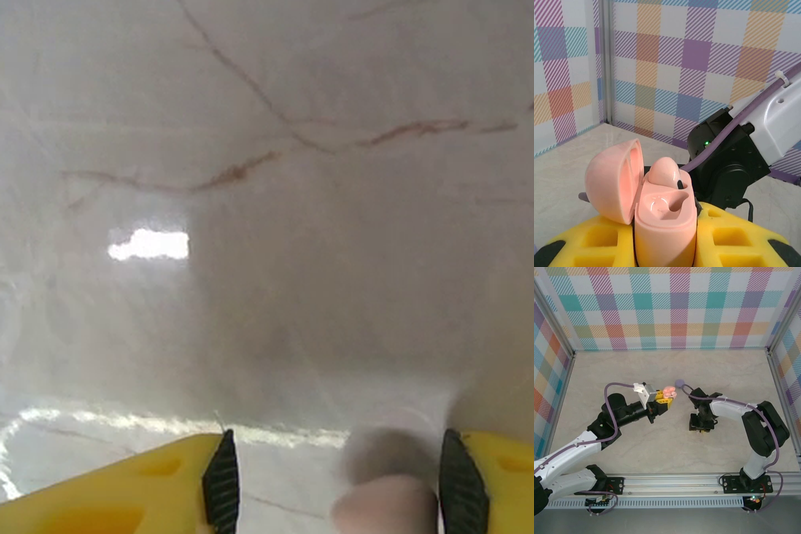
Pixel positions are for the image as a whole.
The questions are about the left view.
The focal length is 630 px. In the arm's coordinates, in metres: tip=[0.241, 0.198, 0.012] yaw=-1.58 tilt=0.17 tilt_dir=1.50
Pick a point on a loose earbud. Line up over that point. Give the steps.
Loose earbud: pixel (386, 523)
Going straight down, the gripper lands at: (340, 449)
Offset right in the picture ≈ 0.008 m
Offset up in the picture ≈ -0.005 m
Picture right, in the arm's axes = (cos(yaw), sin(yaw)) = (cos(-1.58), sin(-1.58)) = (-0.009, -1.000)
Picture up, in the arm's axes = (-sin(yaw), cos(yaw)) = (1.000, -0.009)
Move = offset right × picture right + offset up × picture up = 0.008 × (-0.009, -1.000) + (-0.005) × (1.000, -0.009) = (-0.005, -0.008) m
New position = tip + move = (0.241, 0.198) + (-0.005, -0.008) = (0.236, 0.190) m
Length of the move = √((-0.005)² + (-0.008)²) = 0.009 m
Already lined up (within 0.02 m)? 0.009 < 0.02, so yes
